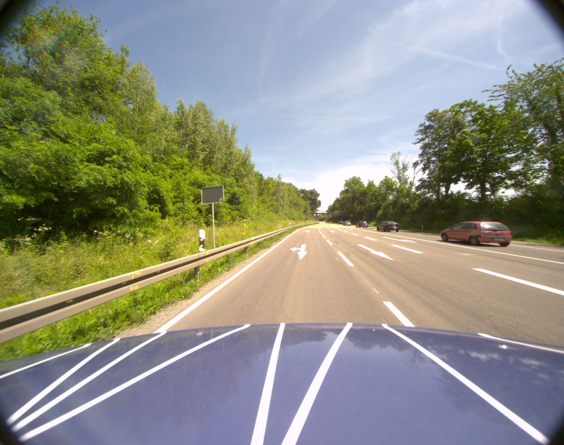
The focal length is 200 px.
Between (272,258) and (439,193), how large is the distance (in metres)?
37.0

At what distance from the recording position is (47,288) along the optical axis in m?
4.24

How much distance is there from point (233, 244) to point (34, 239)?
819 centimetres

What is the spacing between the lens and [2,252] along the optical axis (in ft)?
15.4

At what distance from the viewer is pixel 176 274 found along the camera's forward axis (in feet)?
13.4

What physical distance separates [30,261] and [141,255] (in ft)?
8.44

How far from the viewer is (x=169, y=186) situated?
468 inches

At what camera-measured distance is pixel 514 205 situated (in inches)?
841

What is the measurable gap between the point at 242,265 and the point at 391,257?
6525 millimetres

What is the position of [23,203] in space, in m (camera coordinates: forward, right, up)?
(4.85, -6.35, 0.52)

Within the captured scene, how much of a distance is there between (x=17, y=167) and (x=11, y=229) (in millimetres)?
1935

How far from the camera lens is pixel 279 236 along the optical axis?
18376 mm

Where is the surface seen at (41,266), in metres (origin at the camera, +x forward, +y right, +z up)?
(4.42, -5.40, -0.94)

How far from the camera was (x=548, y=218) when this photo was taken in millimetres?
16999

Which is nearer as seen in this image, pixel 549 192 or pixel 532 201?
pixel 549 192

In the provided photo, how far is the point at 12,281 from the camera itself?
4.00 meters

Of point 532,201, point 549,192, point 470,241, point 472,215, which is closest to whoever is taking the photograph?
point 470,241

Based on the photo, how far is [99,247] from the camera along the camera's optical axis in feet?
21.2

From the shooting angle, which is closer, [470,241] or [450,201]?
[470,241]

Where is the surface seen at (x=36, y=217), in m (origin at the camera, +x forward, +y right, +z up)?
(6.28, -7.83, 0.22)

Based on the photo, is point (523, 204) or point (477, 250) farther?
point (523, 204)

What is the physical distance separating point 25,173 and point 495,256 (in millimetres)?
15883

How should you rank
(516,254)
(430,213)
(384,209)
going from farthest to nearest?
(384,209) → (430,213) → (516,254)
